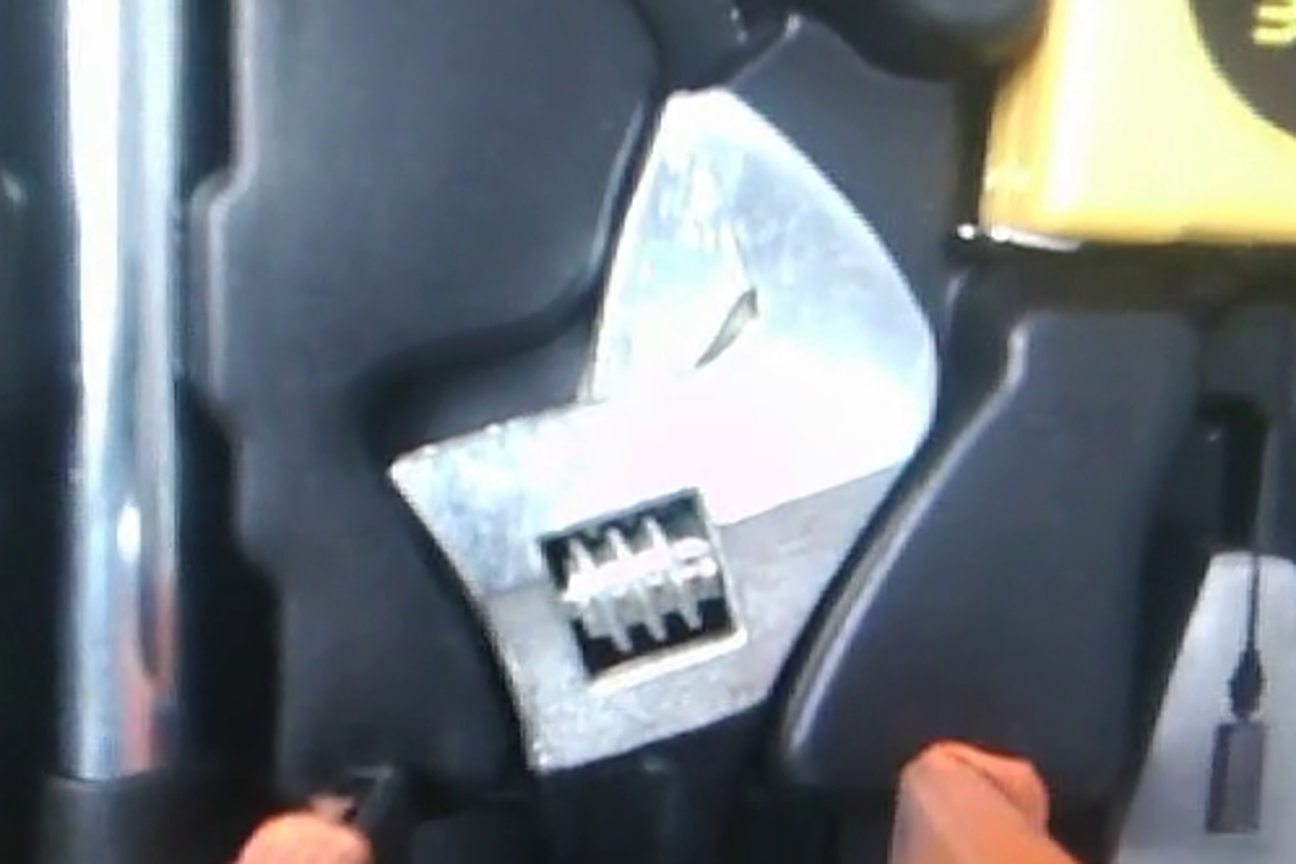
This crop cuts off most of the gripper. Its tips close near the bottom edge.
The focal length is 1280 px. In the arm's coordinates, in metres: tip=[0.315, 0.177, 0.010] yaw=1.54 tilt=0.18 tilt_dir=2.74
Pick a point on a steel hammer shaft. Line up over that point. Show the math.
Steel hammer shaft: pixel (110, 337)
Where the gripper would land: (658, 852)
Gap right in the picture: about -0.046 m
Gap up in the picture: about 0.048 m
Picture right, in the arm's axes = (cos(yaw), sin(yaw)) = (cos(1.54), sin(1.54)) = (0.031, 1.000)
Picture up, in the arm's axes = (-sin(yaw), cos(yaw)) = (-1.000, 0.031)
Move = gap right * picture right + gap up * picture up = -0.046 * (0.031, 1.000) + 0.048 * (-1.000, 0.031) = (-0.049, -0.045) m
Goal = tip + move = (0.315, 0.177) + (-0.049, -0.045) = (0.266, 0.132) m
Distance to move = sqrt((-0.049)^2 + (-0.045)^2) = 0.067 m
Lined up before the move (within 0.02 m)? 0.067 >= 0.02, so no
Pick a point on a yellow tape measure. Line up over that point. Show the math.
Yellow tape measure: pixel (1216, 79)
Where the gripper would land: (658, 852)
Gap right in the picture: about 0.046 m
Gap up in the picture: about 0.070 m
Picture right, in the arm's axes = (cos(yaw), sin(yaw)) = (cos(1.54), sin(1.54)) = (0.031, 1.000)
Picture up, in the arm's axes = (-sin(yaw), cos(yaw)) = (-1.000, 0.031)
Move = gap right * picture right + gap up * picture up = 0.046 * (0.031, 1.000) + 0.070 * (-1.000, 0.031) = (-0.069, 0.048) m
Goal = tip + move = (0.315, 0.177) + (-0.069, 0.048) = (0.246, 0.225) m
Distance to move = sqrt((-0.069)^2 + 0.048^2) = 0.084 m
Lined up before the move (within 0.02 m)? 0.084 >= 0.02, so no
